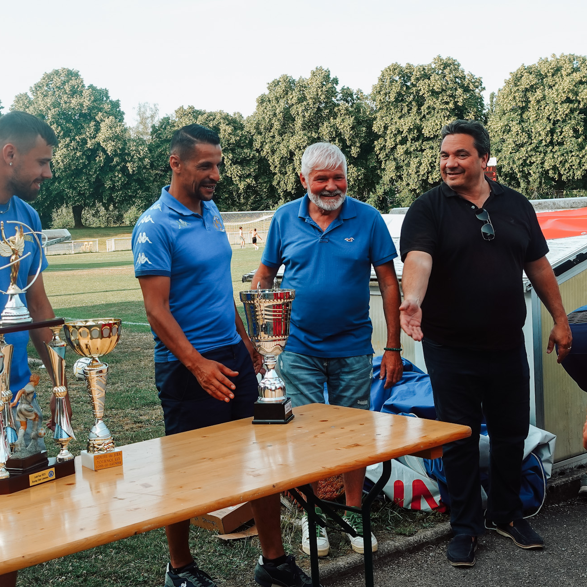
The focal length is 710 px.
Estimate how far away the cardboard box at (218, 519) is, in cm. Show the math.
Edges: (190, 524), (250, 506)
True size ≈ 37.8 cm
Size in pixels = √((250 - 190)² + (524 - 506)²) = 63 px
Distance = focal length · true size / size in pixels = 710 · 37.8 / 63 = 426.0 cm
